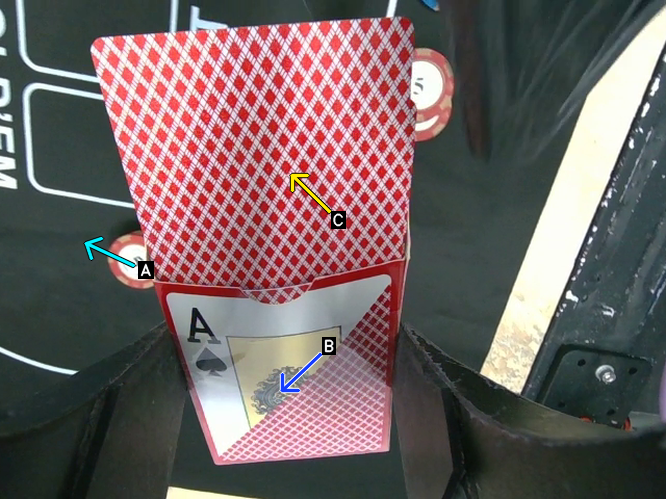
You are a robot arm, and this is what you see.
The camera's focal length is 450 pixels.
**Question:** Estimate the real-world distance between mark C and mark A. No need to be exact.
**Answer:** around 27 centimeters

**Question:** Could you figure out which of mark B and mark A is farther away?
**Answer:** mark A

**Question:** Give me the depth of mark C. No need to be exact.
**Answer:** around 10 centimeters

